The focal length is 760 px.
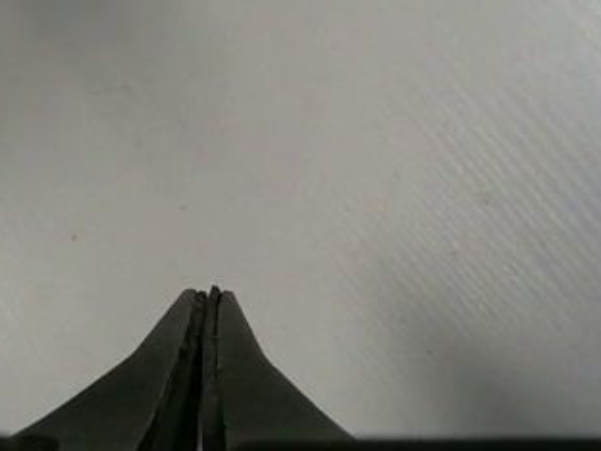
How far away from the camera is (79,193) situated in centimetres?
36.3

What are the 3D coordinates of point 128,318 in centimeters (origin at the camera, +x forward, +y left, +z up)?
(35.0, 8.2, -4.4)

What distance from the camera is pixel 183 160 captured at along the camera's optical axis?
12.90 inches

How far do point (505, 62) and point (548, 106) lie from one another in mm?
21

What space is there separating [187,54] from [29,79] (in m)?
0.106

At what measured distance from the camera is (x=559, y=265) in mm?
250

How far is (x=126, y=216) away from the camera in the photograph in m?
0.348

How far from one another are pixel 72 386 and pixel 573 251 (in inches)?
9.83

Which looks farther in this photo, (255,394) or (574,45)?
(574,45)

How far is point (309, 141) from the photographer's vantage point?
0.295m

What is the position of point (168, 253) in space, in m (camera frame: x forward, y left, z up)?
(0.335, 0.060, -0.013)

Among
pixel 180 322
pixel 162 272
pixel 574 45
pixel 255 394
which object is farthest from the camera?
pixel 162 272

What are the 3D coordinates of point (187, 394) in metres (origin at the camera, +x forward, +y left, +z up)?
(0.100, 0.015, -0.023)

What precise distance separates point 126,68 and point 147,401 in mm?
277

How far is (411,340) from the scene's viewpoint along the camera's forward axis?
0.277 meters

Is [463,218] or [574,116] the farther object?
[463,218]

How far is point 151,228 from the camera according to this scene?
1.115ft

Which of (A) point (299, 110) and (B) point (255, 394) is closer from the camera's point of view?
(B) point (255, 394)

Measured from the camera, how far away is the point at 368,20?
0.279 meters

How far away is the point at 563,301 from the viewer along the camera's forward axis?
9.82 inches

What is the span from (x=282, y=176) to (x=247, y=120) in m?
0.029

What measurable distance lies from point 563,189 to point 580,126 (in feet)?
0.067

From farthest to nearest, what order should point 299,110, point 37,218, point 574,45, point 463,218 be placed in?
point 37,218 > point 299,110 > point 463,218 > point 574,45
